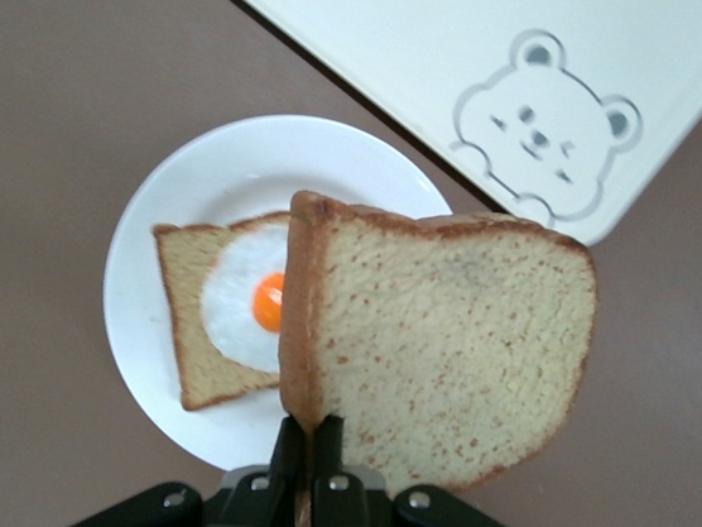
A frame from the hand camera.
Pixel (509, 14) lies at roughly 0.32 meters from the camera.
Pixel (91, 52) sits 0.32 meters from the camera.
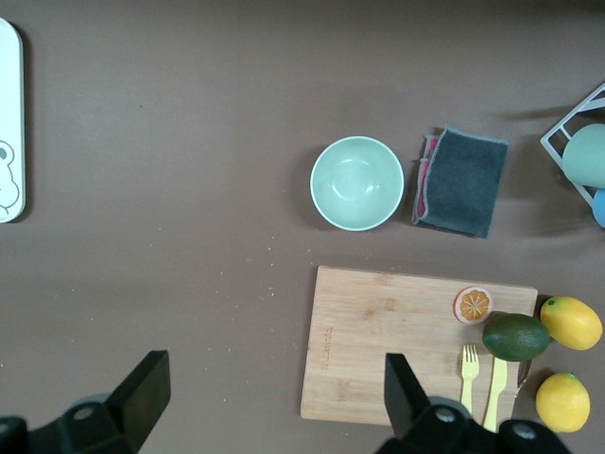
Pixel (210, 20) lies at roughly 0.48 meters from the camera.
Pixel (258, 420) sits 0.57 meters from the camera.
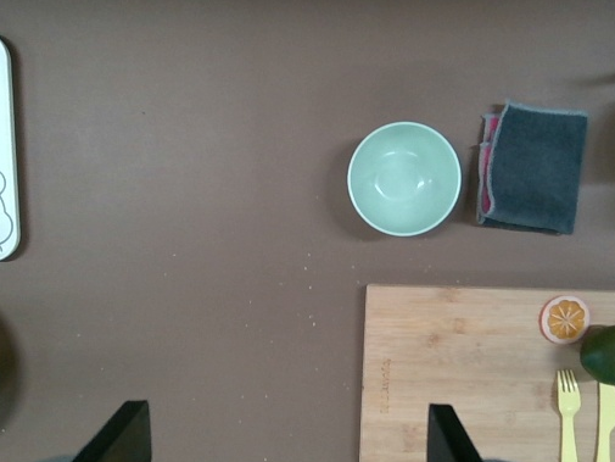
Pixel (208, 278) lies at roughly 0.57 meters from the camera.
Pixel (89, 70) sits 0.56 meters from the camera.
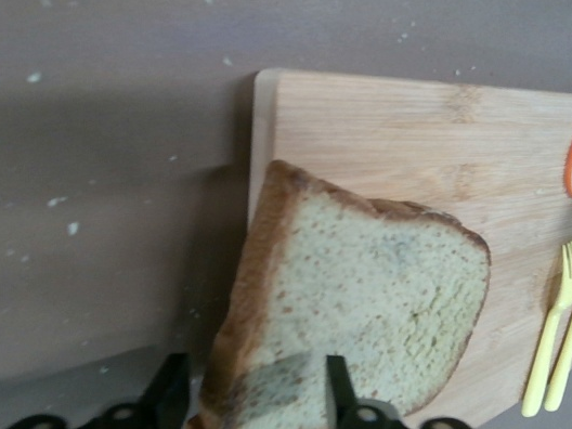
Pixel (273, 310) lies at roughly 0.14 meters from the camera.
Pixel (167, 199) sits 0.15 meters from the camera.
